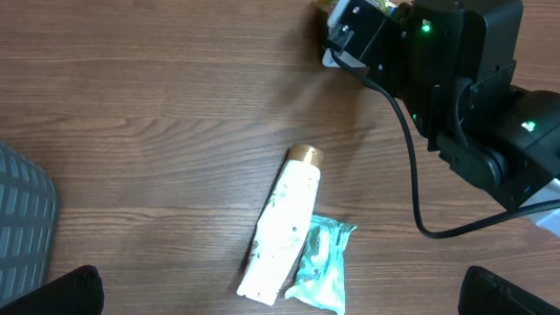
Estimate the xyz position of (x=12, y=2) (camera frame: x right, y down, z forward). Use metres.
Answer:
(-0.377, -0.218, 0.475)

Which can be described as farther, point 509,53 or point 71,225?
point 71,225

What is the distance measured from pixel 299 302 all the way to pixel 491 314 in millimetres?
405

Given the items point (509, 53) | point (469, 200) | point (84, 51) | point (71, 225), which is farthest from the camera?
point (469, 200)

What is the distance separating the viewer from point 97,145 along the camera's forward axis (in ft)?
1.477

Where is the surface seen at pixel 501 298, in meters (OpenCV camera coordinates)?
(0.050, 0.032, 0.075)

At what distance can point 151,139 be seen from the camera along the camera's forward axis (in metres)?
0.464

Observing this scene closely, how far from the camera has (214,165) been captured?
0.471m

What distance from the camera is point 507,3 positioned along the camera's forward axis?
23.4cm

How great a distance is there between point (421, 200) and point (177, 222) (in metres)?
0.353

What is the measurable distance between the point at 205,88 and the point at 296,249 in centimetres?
26.0

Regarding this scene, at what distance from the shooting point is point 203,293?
1.417ft

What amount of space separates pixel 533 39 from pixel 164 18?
0.637 m

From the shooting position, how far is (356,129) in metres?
0.518

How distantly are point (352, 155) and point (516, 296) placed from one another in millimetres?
441

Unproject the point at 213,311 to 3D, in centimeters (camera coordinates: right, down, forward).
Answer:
(-8.5, 19.7, 42.9)

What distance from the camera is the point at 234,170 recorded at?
0.474 meters

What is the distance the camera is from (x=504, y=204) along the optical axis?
0.265 m

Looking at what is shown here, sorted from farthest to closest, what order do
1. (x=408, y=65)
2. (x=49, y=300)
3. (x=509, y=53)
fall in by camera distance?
1. (x=408, y=65)
2. (x=509, y=53)
3. (x=49, y=300)

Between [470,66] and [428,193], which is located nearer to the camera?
[470,66]

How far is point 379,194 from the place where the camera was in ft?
1.645

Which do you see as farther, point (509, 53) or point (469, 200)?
point (469, 200)
